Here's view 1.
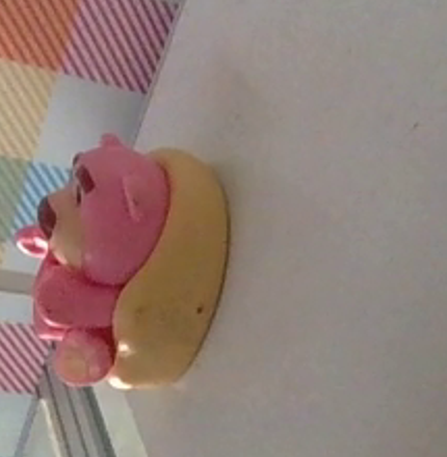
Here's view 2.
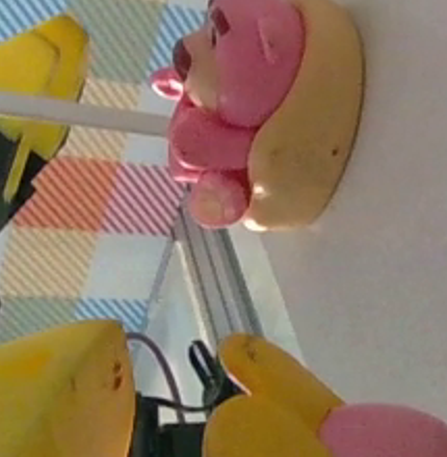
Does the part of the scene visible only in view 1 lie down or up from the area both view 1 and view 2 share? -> Up.
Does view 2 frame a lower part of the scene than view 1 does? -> Yes.
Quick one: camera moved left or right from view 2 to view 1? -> Right.
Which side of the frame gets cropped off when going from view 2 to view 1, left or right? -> Left.
